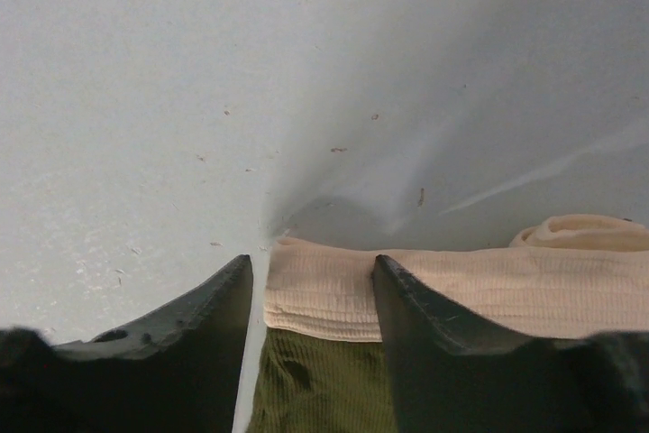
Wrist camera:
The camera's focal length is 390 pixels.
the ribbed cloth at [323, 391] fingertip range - 7 cm
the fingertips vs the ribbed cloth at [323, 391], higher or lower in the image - higher
